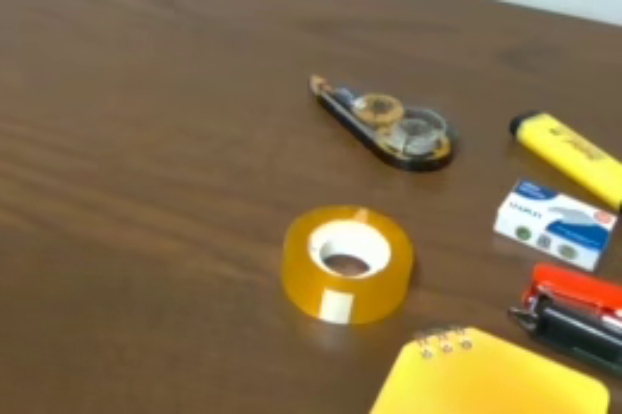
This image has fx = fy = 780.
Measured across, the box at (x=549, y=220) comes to 30 mm.
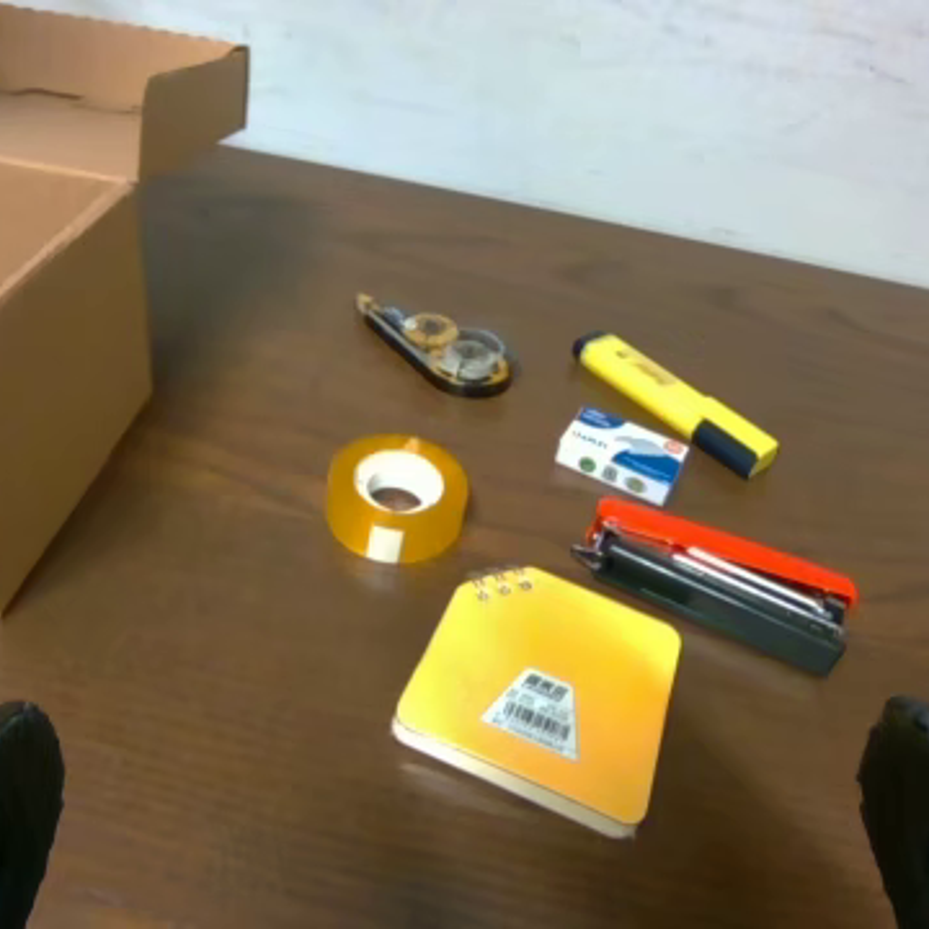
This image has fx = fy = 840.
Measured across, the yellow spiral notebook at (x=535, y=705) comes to 78 mm.
